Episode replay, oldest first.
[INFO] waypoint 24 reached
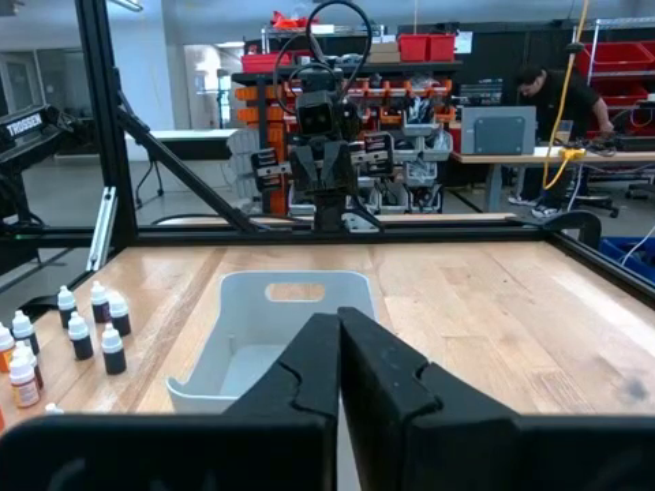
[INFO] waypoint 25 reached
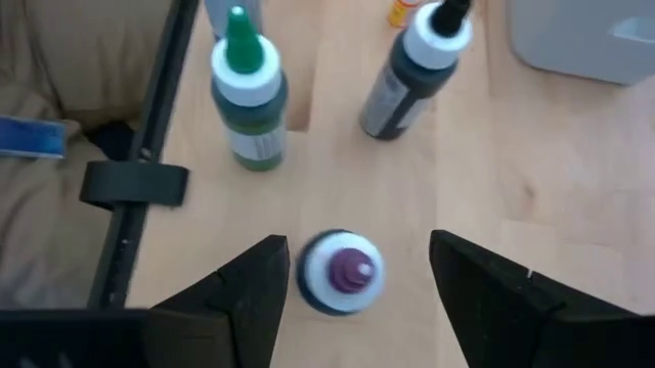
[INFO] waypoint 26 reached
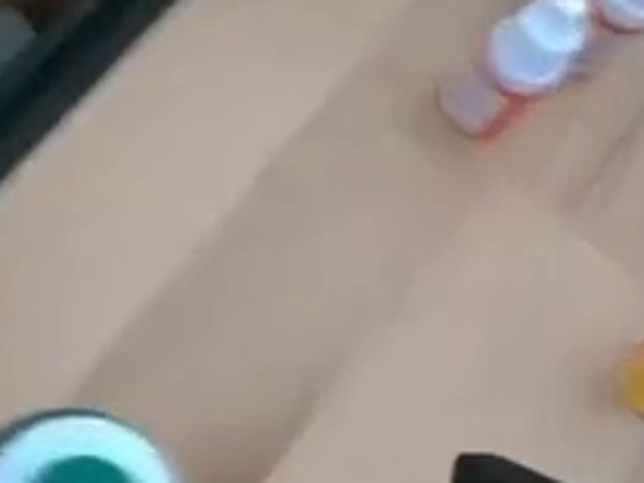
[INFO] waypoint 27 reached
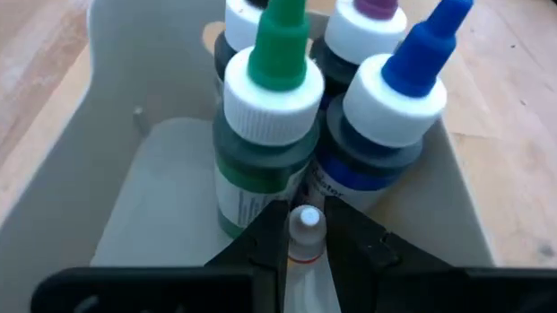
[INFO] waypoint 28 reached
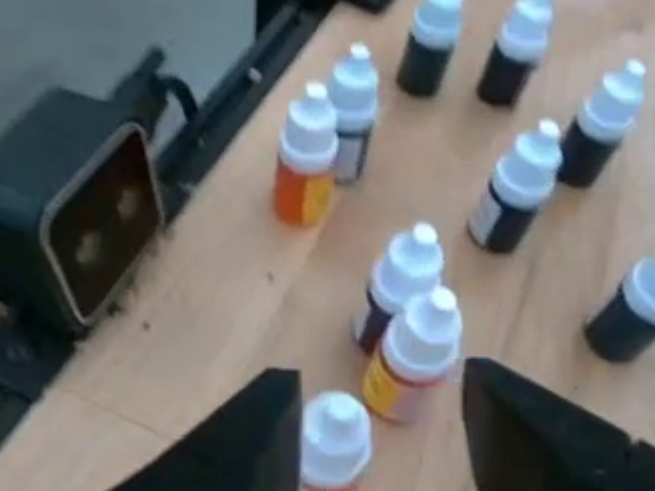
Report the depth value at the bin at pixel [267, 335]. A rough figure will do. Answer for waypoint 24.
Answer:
Roughly 44 centimeters.
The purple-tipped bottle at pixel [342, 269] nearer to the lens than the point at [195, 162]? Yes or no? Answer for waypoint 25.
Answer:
Yes.
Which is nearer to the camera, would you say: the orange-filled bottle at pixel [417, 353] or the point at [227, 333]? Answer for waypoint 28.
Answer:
The orange-filled bottle at pixel [417, 353].
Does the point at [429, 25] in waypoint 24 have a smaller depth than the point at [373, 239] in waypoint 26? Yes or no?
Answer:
No.
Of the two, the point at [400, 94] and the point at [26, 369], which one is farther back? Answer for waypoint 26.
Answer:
The point at [400, 94].
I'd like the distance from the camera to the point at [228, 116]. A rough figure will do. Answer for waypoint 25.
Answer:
Roughly 15 centimeters.
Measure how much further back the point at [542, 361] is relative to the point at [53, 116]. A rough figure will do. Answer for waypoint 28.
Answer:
Roughly 4 centimeters.
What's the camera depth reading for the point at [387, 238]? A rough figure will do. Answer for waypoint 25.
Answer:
Roughly 22 centimeters.
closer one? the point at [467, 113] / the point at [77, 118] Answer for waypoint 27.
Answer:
The point at [77, 118].
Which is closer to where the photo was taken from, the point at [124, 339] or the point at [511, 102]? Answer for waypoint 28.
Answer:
The point at [124, 339].
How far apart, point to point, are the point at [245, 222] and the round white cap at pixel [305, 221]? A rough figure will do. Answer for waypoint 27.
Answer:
Roughly 3 centimeters.
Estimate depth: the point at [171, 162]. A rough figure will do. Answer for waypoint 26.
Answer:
Roughly 25 centimeters.
